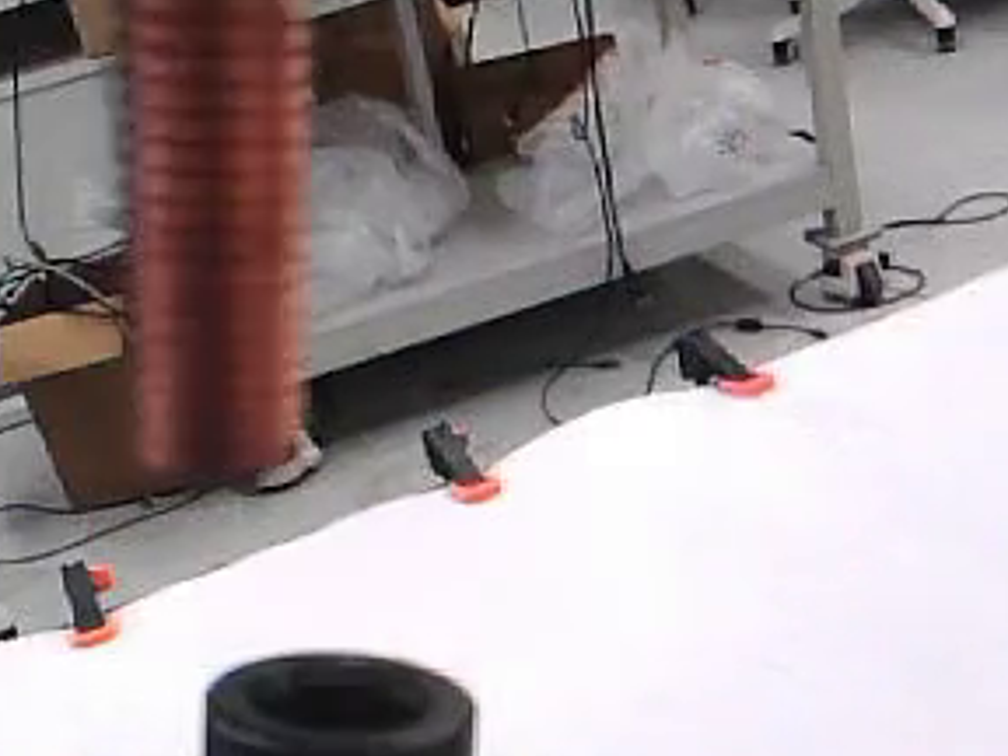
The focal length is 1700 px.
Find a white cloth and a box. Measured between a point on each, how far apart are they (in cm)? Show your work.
White cloth: pixel (967, 680), depth ≈ 52.4 cm
Box: pixel (57, 348), depth ≈ 263.4 cm
Gap in the image plane ≈ 64.9 cm
Depth gap = 263.4 − 52.4 = 211.0 cm
Distance = √(gap in the image plane² + depth gap²) = √(64.9² + 211.0²) = 220.8 cm
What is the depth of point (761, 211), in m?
2.82
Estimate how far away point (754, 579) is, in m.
0.61
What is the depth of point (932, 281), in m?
2.78
